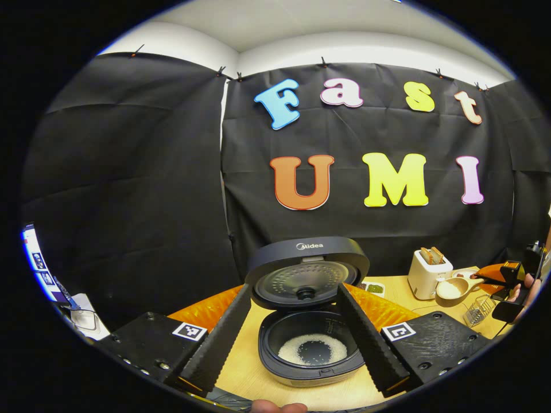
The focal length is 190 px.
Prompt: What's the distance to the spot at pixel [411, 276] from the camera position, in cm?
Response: around 54.1 cm

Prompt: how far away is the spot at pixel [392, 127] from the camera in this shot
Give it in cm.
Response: around 67.8 cm

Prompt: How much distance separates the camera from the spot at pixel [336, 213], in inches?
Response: around 32.0 in

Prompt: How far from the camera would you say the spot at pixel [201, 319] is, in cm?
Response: around 8.3 cm

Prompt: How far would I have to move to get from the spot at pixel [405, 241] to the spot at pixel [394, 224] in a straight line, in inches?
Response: around 4.4 in

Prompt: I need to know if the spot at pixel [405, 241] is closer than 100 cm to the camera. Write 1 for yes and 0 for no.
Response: 1

